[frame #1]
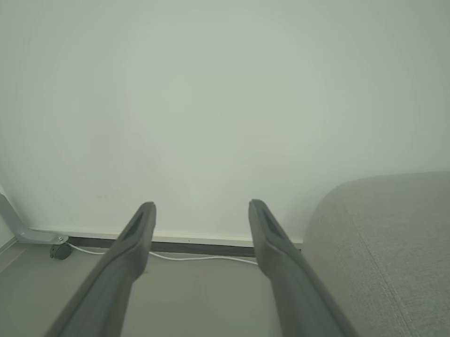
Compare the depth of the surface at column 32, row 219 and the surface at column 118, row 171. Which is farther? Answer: The surface at column 32, row 219 lies farther out.
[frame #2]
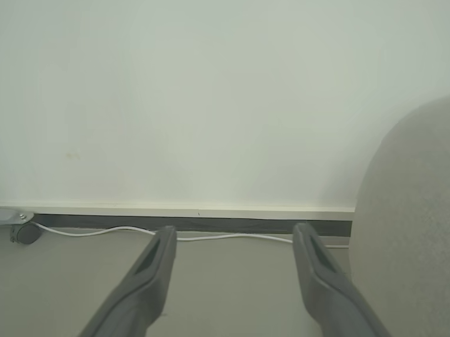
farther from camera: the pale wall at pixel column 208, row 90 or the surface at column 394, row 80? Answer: That would be the pale wall at pixel column 208, row 90.
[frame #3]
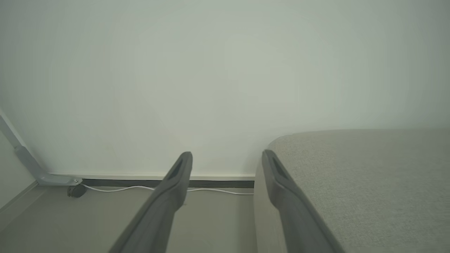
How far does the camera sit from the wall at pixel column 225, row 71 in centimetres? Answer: I'd say 50.9 centimetres.
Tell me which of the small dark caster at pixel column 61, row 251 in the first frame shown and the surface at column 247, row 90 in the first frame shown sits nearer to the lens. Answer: It looks like the surface at column 247, row 90 in the first frame shown is nearer.
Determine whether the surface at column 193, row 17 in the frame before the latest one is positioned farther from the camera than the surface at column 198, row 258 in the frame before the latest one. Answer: no
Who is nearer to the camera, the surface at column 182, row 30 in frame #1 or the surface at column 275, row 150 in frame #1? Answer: The surface at column 182, row 30 in frame #1, I think.
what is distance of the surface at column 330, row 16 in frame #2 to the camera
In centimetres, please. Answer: It's roughly 42.4 centimetres from the lens.
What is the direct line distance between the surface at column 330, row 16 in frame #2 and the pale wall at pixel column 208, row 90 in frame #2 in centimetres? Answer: Looks like 21.2 centimetres.
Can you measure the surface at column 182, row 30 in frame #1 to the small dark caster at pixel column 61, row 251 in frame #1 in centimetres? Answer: Around 78.1 centimetres.
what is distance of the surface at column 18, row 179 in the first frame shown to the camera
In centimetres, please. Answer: Approximately 68.6 centimetres.
